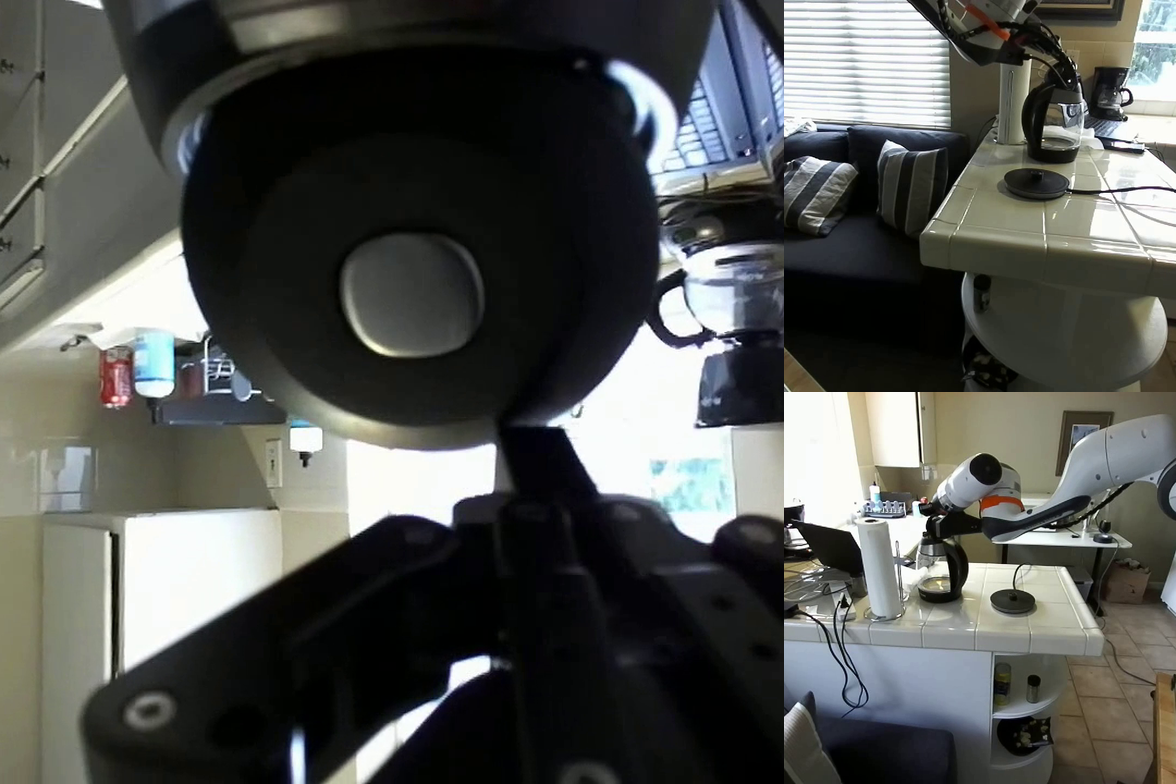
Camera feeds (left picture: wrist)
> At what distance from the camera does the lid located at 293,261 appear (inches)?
About 6 inches.
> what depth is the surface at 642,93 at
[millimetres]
About 137 millimetres.
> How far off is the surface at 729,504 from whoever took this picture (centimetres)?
About 104 centimetres.
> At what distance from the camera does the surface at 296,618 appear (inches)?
About 4 inches.
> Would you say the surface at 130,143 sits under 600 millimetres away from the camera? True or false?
False.
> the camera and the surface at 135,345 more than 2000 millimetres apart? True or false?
False.
